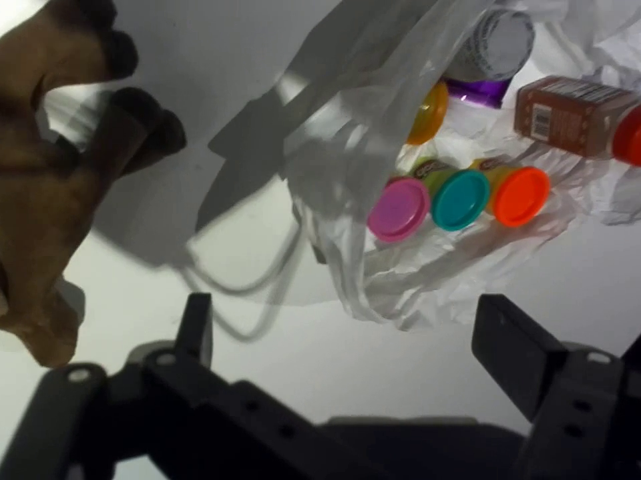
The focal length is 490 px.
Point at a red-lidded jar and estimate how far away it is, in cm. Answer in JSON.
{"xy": [572, 118], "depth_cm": 37.9}
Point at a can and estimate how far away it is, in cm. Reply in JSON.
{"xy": [501, 44], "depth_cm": 29.4}
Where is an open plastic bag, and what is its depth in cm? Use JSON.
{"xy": [341, 193], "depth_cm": 28.9}
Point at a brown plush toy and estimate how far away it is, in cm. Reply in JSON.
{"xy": [31, 193], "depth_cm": 27.1}
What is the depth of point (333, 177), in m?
0.298
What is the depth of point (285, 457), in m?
0.079
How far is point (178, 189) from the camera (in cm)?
35.5
